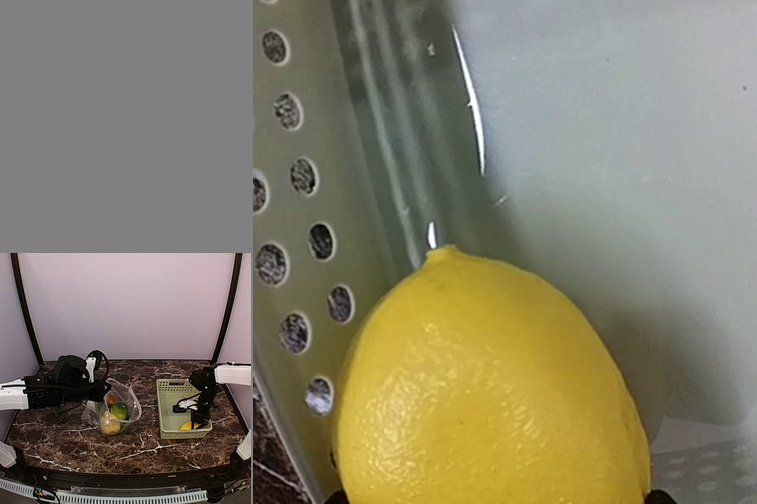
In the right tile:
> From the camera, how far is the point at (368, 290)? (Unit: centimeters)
About 10.9 cm from the camera.
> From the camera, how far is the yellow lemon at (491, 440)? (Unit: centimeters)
About 7.4 cm from the camera.
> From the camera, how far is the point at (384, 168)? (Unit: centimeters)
About 11.4 cm from the camera.
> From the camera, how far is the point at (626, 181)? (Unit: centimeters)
About 10.1 cm from the camera.
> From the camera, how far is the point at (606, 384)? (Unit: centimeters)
About 8.3 cm from the camera.
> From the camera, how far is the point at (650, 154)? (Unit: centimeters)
About 9.8 cm from the camera.
